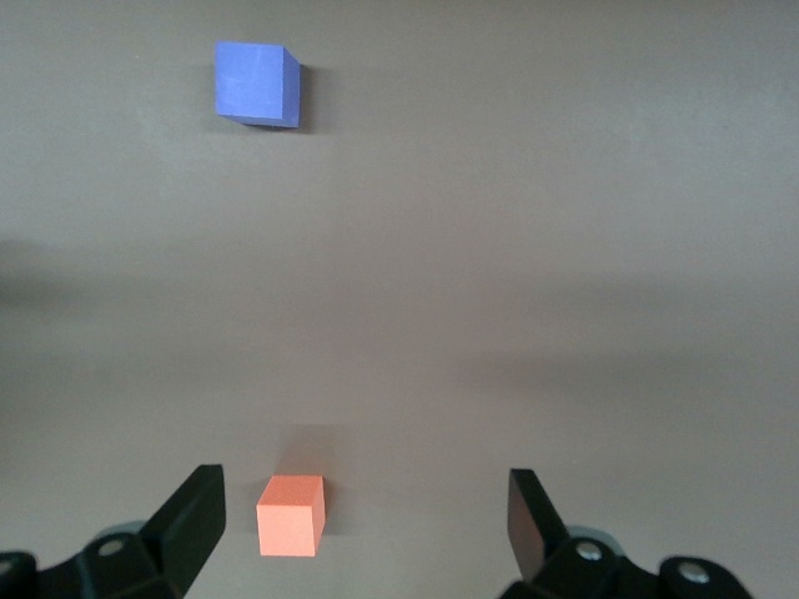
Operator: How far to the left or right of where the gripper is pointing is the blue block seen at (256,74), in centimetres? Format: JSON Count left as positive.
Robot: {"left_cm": 11.3}
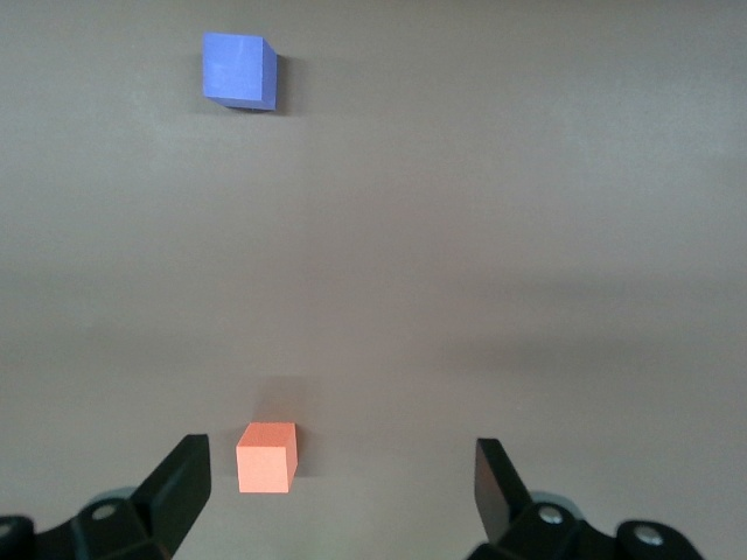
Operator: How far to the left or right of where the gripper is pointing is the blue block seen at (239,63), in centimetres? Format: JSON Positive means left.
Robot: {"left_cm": 12.2}
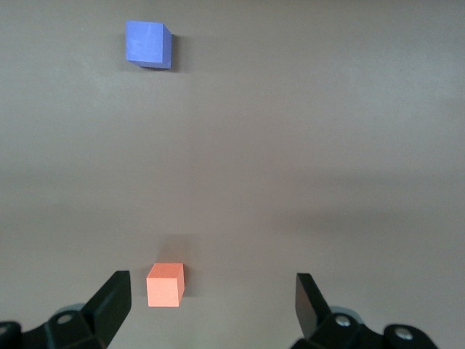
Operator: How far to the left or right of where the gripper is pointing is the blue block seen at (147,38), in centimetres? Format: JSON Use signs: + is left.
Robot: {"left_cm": 12.5}
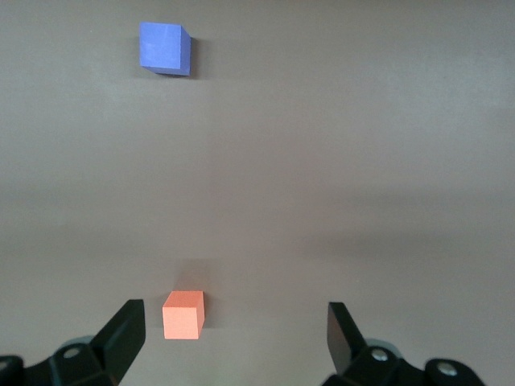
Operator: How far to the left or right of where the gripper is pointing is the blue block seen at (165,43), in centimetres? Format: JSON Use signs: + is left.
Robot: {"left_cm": 12.2}
